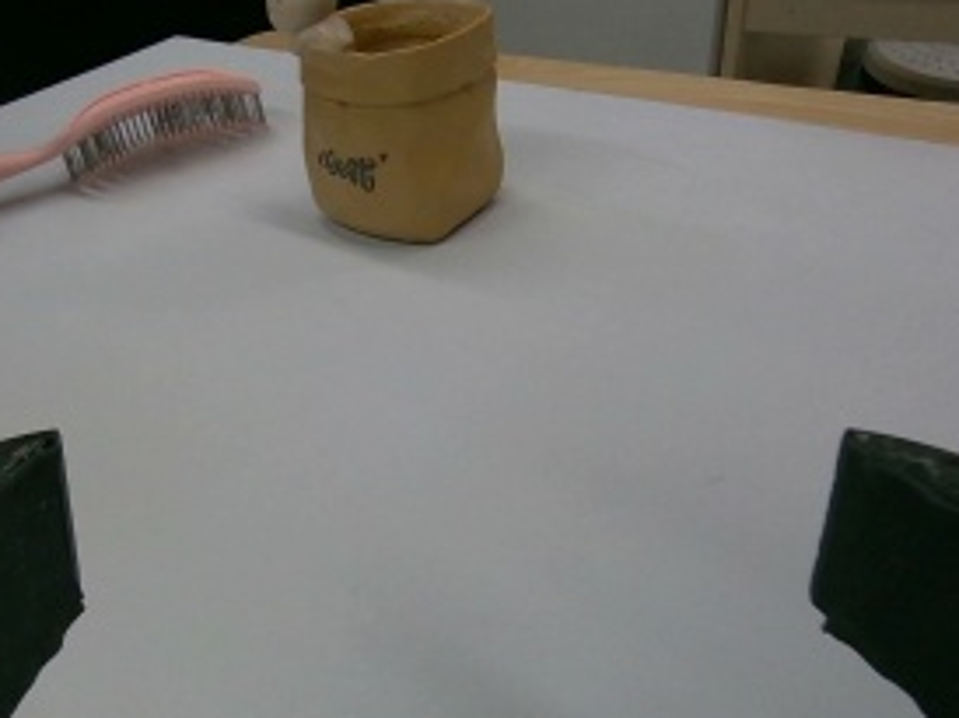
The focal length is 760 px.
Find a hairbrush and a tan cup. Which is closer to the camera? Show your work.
Hairbrush: pixel (190, 106), depth ~ 44.0 cm
Tan cup: pixel (404, 148), depth ~ 28.6 cm
Depths: 28.6 < 44.0
Closer to the camera: tan cup
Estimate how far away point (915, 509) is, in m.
0.076
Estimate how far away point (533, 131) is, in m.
0.386
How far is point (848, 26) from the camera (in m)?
1.210
